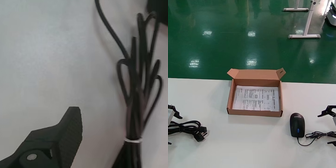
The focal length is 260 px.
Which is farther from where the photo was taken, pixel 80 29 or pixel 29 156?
pixel 80 29

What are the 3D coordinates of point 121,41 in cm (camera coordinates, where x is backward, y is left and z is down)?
(-20.0, -2.9, -3.3)

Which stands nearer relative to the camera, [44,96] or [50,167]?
[50,167]

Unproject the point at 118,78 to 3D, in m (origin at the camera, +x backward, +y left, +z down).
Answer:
(-0.196, -0.026, -0.004)

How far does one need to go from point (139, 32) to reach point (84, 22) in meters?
0.04

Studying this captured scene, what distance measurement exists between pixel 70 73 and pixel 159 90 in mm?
69

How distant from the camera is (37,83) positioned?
7.83 inches

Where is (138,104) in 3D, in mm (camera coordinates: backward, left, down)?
(-178, -38, 14)

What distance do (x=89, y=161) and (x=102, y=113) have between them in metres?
0.04

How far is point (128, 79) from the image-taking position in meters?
0.20

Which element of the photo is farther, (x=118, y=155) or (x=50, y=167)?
(x=118, y=155)

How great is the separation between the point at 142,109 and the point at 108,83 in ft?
0.11

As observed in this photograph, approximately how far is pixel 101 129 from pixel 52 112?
0.04m

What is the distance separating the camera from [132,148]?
0.18m

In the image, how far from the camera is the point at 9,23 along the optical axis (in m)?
0.20

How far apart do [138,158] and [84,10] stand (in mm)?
116

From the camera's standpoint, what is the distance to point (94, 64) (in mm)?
199

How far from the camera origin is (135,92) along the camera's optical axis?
0.589 feet

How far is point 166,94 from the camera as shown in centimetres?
19.7

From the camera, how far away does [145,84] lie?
18.6cm

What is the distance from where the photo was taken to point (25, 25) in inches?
7.94
